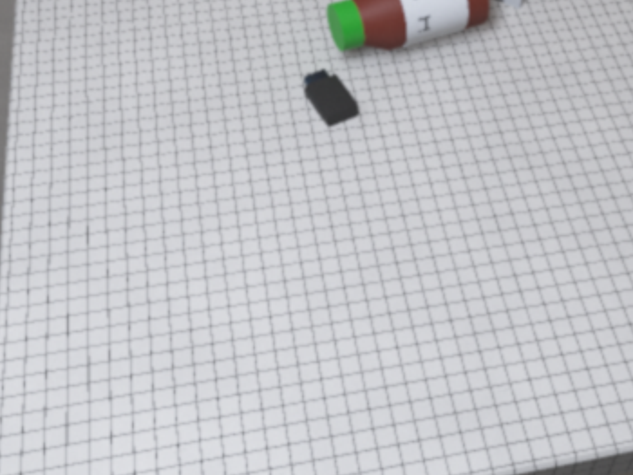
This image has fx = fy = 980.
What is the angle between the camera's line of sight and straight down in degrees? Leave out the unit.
36

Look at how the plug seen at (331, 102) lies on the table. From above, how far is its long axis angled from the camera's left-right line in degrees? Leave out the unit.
63

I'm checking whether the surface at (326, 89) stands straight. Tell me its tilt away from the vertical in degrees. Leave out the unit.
89

